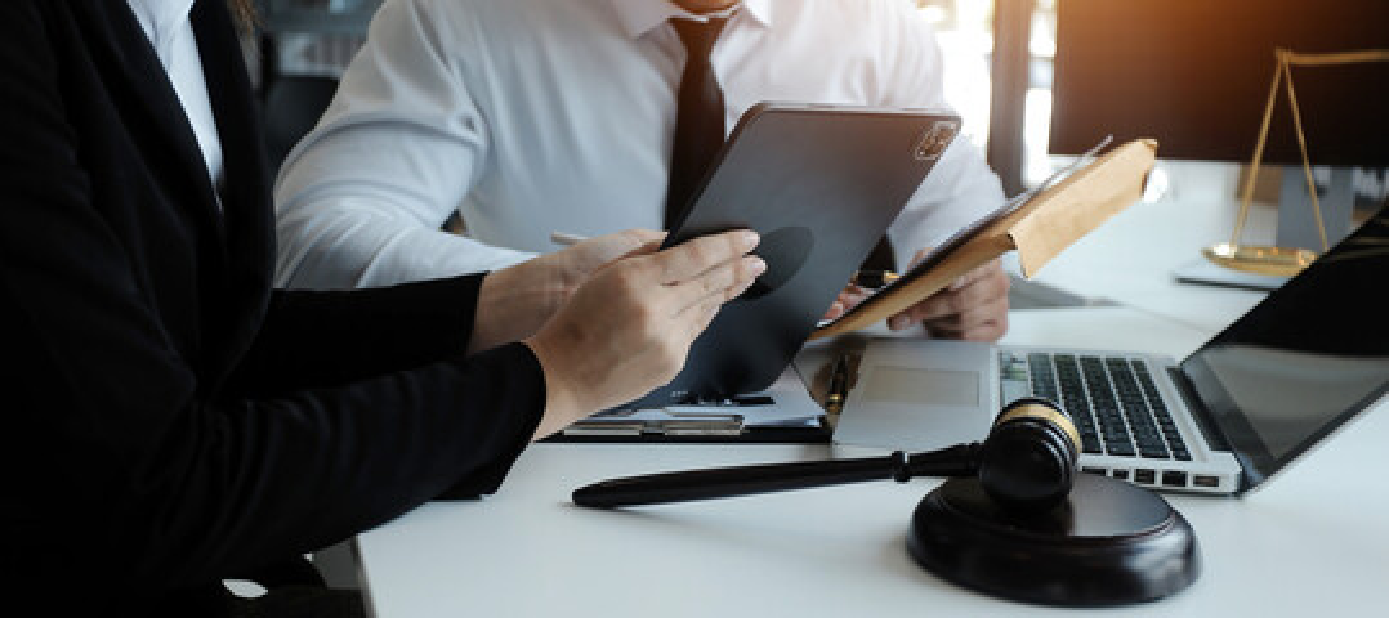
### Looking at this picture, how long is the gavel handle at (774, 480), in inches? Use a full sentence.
The object referred to as the gavel handle at (774, 480) is roughly 8.8 in long.

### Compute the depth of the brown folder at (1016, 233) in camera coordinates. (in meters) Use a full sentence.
The brown folder at (1016, 233) appears at a camera distance of 1.178 m.

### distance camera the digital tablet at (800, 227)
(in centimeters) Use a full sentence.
The estimated depth of the digital tablet at (800, 227) from the camera is 124.2 cm.

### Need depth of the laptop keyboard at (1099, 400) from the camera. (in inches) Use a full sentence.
In this image, the depth of the laptop keyboard at (1099, 400) is roughly 50.8 in.

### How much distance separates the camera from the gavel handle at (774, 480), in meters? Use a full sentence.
The range from the camera to the gavel handle at (774, 480) is 1.099 m.

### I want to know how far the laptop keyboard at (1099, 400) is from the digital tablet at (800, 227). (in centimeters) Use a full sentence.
A string stretched from the laptop keyboard at (1099, 400) to the digital tablet at (800, 227) would measure 23.1 cm.

